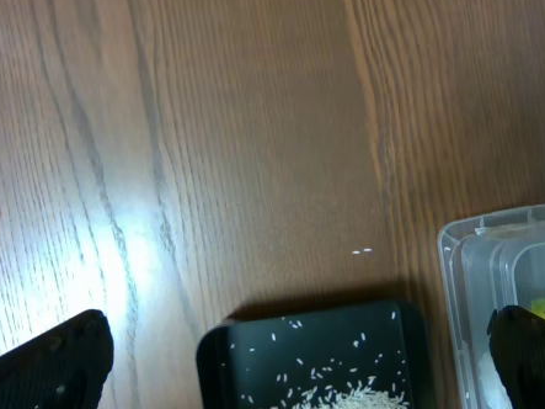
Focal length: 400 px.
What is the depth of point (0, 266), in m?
0.352
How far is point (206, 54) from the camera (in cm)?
36.1
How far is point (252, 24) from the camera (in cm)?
36.3
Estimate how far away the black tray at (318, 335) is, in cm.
36.2
